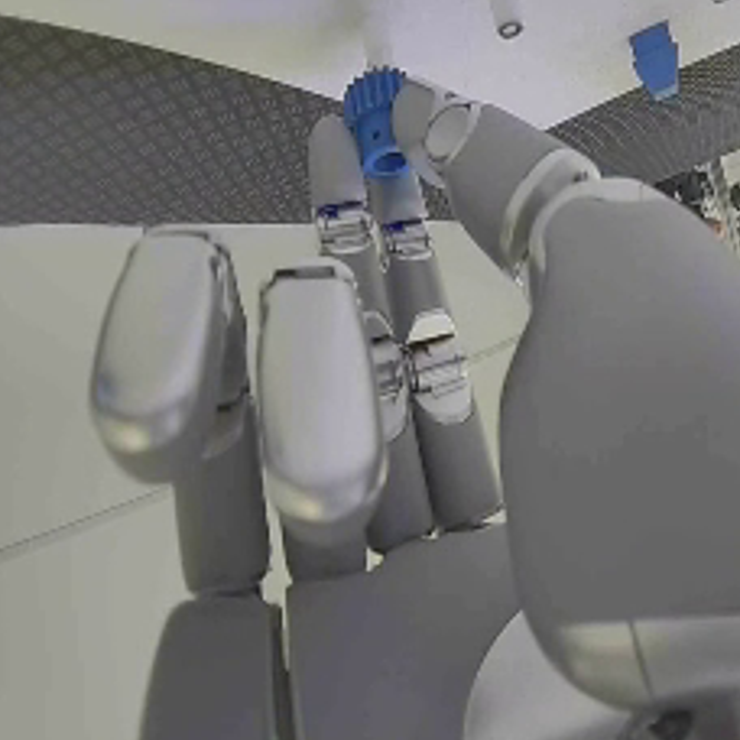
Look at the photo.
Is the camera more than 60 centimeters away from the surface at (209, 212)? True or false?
false

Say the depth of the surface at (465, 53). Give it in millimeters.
151 millimeters

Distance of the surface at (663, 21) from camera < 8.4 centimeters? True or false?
false

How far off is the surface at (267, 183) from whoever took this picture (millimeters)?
250 millimeters

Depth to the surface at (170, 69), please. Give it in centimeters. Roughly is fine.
14 centimeters

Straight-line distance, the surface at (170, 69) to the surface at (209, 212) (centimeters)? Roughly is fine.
14 centimeters

